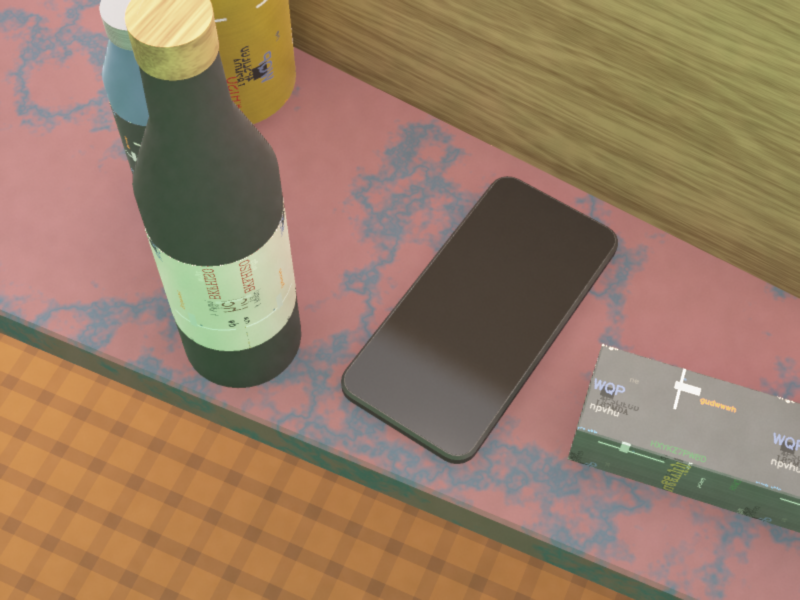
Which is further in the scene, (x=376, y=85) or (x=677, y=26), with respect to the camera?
(x=376, y=85)

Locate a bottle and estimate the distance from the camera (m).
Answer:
(211, 202), 0.463 m

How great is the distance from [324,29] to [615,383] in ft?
0.879

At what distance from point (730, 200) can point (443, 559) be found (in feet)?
2.417

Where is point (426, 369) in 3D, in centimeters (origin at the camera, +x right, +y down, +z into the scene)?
(1.3, 3.4, 58.9)

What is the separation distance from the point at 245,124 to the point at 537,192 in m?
0.224

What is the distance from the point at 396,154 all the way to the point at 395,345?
125 mm

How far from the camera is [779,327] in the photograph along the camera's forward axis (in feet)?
2.005

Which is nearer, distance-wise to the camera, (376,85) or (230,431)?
(376,85)

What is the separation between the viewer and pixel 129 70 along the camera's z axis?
54.5 centimetres

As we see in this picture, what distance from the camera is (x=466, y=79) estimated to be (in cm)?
63.6

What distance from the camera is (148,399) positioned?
4.380 ft

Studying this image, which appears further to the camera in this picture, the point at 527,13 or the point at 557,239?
the point at 557,239

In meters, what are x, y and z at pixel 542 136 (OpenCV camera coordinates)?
(0.076, -0.088, 0.637)

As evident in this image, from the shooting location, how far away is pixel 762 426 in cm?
54.3

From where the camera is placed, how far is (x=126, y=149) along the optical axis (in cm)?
59.9

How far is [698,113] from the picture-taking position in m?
0.557

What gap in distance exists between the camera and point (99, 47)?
70.4cm
